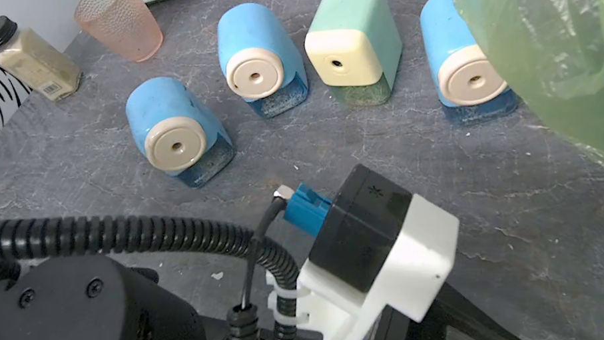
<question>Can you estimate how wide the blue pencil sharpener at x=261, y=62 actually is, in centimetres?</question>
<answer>6.7 centimetres.</answer>
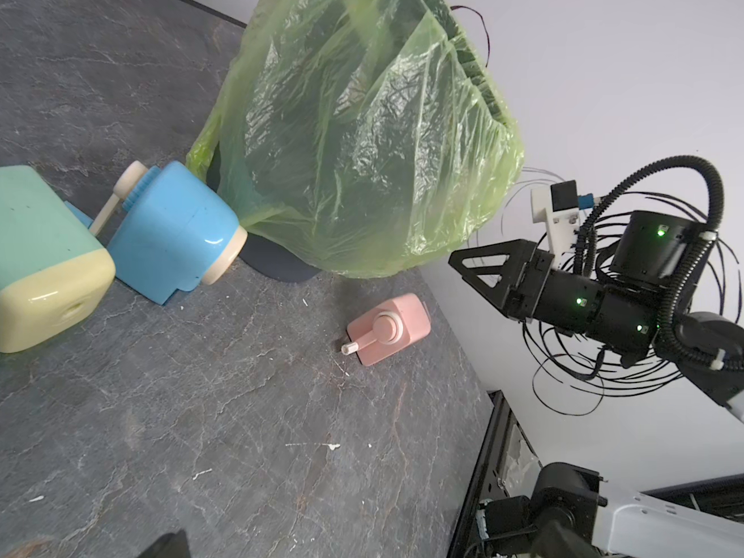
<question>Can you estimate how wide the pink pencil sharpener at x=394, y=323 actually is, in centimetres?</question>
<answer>5.2 centimetres.</answer>
